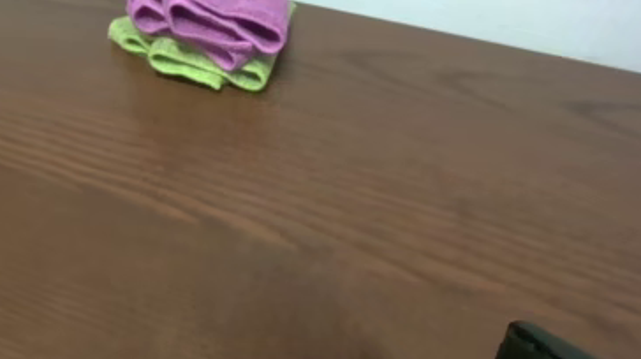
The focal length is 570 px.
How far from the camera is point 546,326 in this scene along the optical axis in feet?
1.082

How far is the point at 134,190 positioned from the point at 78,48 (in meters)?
0.187

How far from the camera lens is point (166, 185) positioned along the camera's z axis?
351 mm

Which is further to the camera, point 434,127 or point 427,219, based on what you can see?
point 434,127

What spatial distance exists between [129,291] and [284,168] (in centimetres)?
14.2

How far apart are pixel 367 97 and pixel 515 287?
19.7cm

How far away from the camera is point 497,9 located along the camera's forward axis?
0.622 m

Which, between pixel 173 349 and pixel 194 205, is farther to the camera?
pixel 194 205

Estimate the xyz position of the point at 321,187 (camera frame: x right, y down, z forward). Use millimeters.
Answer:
(-1, 5, 379)

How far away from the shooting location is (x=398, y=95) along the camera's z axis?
490mm

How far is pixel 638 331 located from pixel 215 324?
0.227m

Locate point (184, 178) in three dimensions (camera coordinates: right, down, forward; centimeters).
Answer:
(-8.8, -0.1, 36.0)

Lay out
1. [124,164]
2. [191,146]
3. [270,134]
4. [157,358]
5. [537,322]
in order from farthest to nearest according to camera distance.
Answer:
[270,134] → [191,146] → [124,164] → [537,322] → [157,358]

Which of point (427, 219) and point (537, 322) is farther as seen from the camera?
point (427, 219)

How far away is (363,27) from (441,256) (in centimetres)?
30.7

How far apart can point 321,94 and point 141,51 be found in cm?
15.3

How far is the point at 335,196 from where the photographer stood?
1.234 ft

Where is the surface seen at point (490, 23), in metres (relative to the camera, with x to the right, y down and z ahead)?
(0.176, -0.166, 0.631)

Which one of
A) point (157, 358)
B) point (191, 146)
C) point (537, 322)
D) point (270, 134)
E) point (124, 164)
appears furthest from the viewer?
point (270, 134)

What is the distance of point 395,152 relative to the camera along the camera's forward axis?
0.428 meters

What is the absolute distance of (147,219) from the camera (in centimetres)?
32.7

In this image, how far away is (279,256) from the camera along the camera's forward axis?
0.327 meters

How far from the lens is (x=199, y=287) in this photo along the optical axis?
298mm
